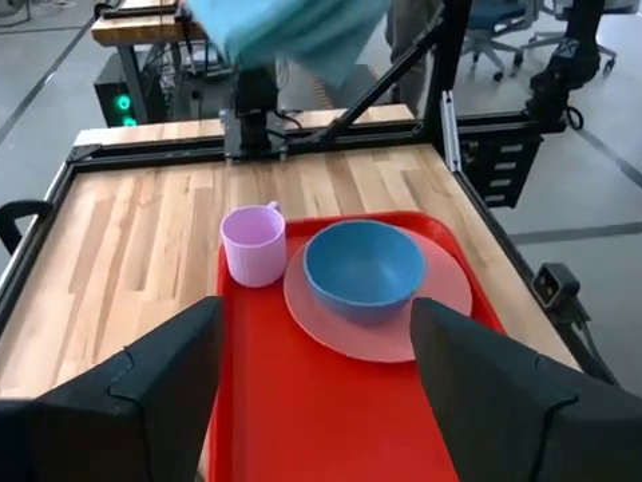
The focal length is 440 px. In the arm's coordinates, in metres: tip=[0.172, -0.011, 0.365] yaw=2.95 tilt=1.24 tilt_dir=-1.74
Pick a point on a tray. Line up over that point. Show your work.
Tray: at (296, 388)
Going straight down, the gripper lands: below the image
Offset right in the image ≈ -0.020 m
Offset up in the image ≈ 0.208 m
Image right, in the arm's axes = (cos(yaw), sin(yaw)) = (cos(2.95), sin(2.95)) = (-0.982, 0.190)
Image up, in the arm's axes = (-sin(yaw), cos(yaw)) = (-0.190, -0.982)
Move = offset right * image right + offset up * image up = -0.020 * (-0.982, 0.190) + 0.208 * (-0.190, -0.982) = (-0.020, -0.208) m
Target = tip + move = (0.172, -0.011) + (-0.020, -0.208) = (0.152, -0.219) m
Distance to move = sqrt((-0.020)^2 + (-0.208)^2) = 0.209 m
Lined up before moving (within 0.02 m)? 0.209 >= 0.02, so no
